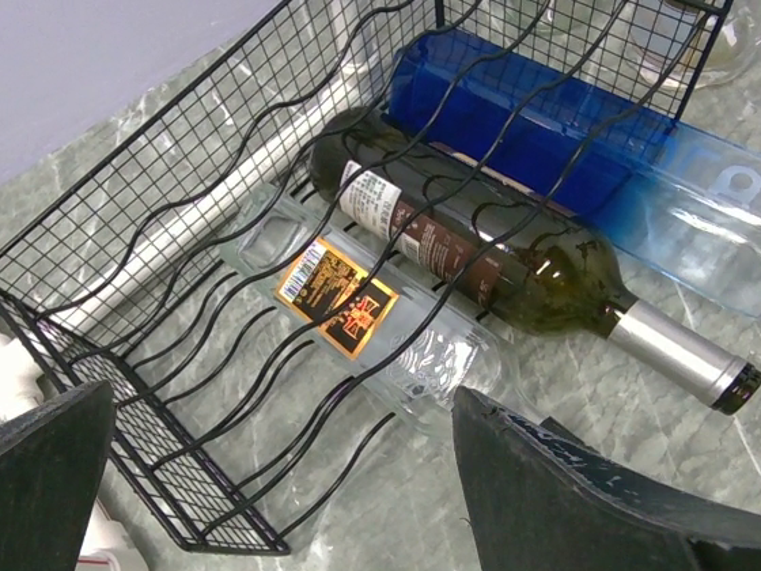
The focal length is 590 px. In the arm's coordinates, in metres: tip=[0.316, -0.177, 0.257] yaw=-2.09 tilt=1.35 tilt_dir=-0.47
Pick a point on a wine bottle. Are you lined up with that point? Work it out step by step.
Wine bottle: pixel (545, 282)
Where the gripper would land if lowered straight down: (383, 527)
Gap right in the image ≈ 0.104 m
Gap up in the image ≈ 0.117 m
Image right, in the arm's axes = (cos(yaw), sin(yaw)) = (cos(-2.09), sin(-2.09)) = (-0.496, -0.868)
Image up, in the arm's axes = (-sin(yaw), cos(yaw)) = (0.868, -0.496)
Move = gap right × image right + gap up × image up = 0.104 × (-0.496, -0.868) + 0.117 × (0.868, -0.496) = (0.050, -0.148) m
New position = tip + move = (0.316, -0.177) + (0.050, -0.148) = (0.366, -0.325) m
Distance to move = √(0.050² + (-0.148)²) = 0.156 m
Lined up (within 0.02 m)? 0.156 ≥ 0.02, so no
